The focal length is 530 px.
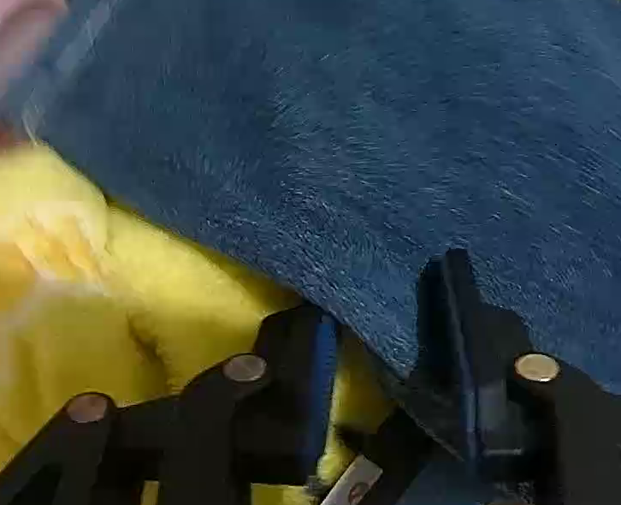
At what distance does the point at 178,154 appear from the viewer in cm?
11.8

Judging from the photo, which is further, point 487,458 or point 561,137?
point 561,137

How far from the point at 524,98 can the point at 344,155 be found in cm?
4.7

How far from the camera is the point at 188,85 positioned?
0.408 ft

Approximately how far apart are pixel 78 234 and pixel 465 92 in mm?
95

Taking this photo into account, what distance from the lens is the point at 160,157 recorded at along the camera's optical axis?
0.389 ft

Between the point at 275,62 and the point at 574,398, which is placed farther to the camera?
the point at 275,62

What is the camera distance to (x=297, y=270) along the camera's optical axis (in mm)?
105

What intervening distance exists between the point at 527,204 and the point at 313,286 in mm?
54

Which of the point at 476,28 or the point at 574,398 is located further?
the point at 476,28

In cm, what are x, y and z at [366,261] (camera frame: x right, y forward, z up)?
(1.1, 10.7, -0.2)

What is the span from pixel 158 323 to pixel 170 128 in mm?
47

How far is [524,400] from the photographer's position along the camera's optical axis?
73 millimetres

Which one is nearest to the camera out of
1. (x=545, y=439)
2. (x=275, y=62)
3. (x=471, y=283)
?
(x=545, y=439)

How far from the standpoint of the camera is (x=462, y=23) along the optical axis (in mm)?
119

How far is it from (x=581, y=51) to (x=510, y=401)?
97 millimetres

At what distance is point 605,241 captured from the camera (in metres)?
0.115

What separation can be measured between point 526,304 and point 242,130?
2.99 inches

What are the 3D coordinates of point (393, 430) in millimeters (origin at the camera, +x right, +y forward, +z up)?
(17, 116, -42)

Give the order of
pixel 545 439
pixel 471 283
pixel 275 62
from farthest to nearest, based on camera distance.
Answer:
1. pixel 275 62
2. pixel 471 283
3. pixel 545 439

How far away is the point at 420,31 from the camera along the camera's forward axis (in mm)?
119

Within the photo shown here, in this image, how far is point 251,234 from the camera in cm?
10.8

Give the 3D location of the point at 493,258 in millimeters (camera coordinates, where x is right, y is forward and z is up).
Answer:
(41, 114, -2)
